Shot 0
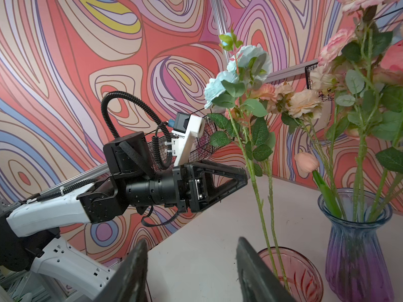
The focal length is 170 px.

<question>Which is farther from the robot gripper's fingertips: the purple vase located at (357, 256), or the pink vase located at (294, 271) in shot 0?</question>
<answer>The purple vase.</answer>
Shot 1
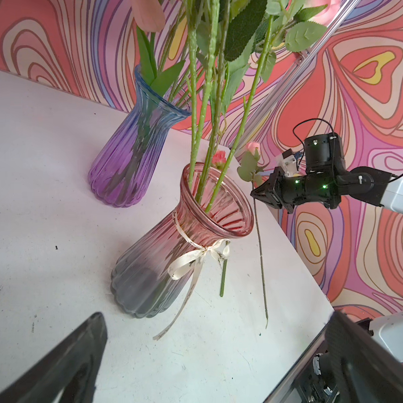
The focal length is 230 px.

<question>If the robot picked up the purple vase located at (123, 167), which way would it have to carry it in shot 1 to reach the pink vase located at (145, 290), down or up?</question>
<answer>Down.</answer>
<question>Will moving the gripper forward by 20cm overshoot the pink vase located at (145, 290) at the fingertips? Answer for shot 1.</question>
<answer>Yes.</answer>
